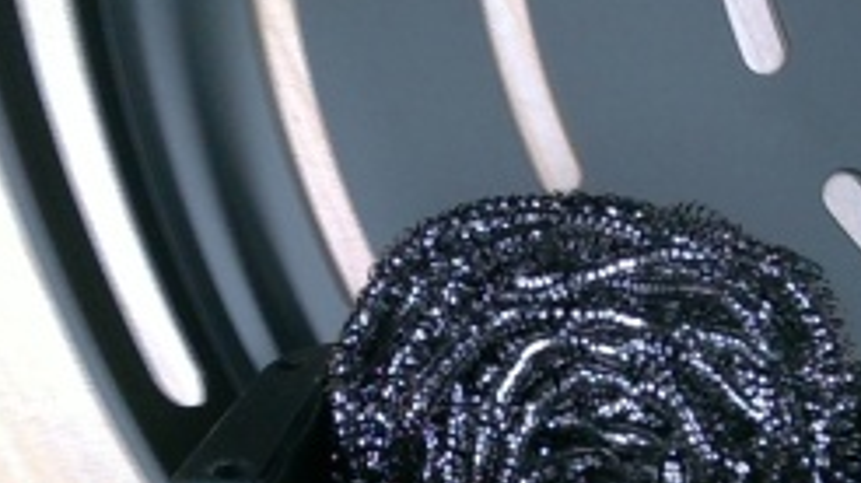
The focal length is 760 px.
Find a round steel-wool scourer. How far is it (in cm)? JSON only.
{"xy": [600, 463], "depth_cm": 6.3}
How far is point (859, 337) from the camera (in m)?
0.14
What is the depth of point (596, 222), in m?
0.07
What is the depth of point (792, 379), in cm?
6.5
